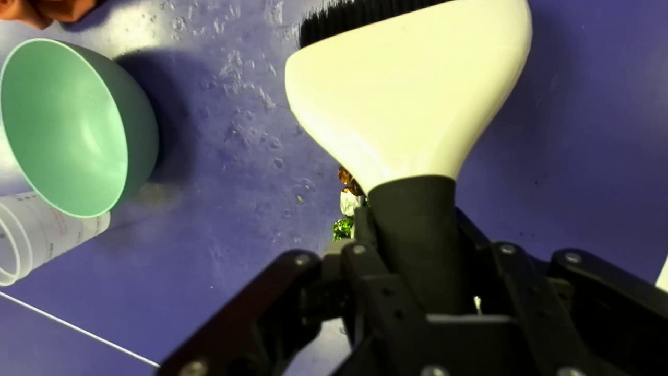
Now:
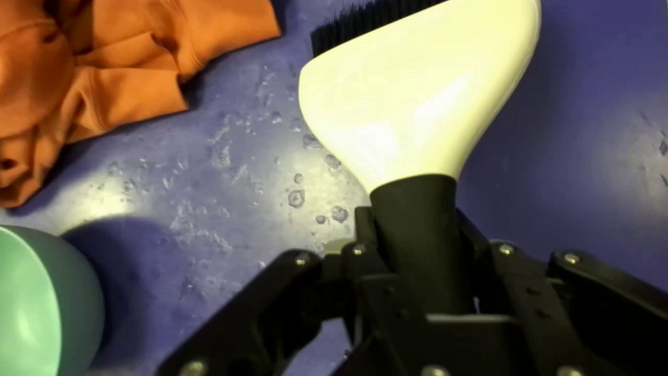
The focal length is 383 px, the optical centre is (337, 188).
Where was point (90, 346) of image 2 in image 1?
[148, 164]
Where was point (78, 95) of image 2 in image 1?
out of view
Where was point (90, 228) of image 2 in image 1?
[142, 59]
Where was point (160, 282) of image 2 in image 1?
[207, 122]
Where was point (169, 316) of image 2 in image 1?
[214, 152]
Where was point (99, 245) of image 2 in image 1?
[152, 77]
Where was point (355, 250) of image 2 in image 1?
on the gripper
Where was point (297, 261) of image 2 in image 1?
on the gripper
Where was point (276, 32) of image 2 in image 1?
out of view
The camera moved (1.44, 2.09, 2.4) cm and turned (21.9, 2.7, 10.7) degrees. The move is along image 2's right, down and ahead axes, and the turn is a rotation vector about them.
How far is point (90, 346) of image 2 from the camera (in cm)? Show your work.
In image 1: (148, 164)
Lens distortion: small
Corrected for the turn = (148, 164) rotated by (-21.9, -2.7, -10.7) degrees = (124, 358)
Disparity in x = 124 − 90 = 34 px
Pixels from centre = 124 − 337 = -213 px
Depth = (focal length × move right − pixels from centre × move ahead) / disparity = (383 × 1.44 − (-213) × 2.4) / 34 = (551.52 − (-511.2)) / 34 = 1062.72 / 34 = 31.3 cm
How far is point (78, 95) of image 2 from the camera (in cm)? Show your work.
In image 1: out of view, so can't triangulate
Depth by eye ≈ 31.2 cm
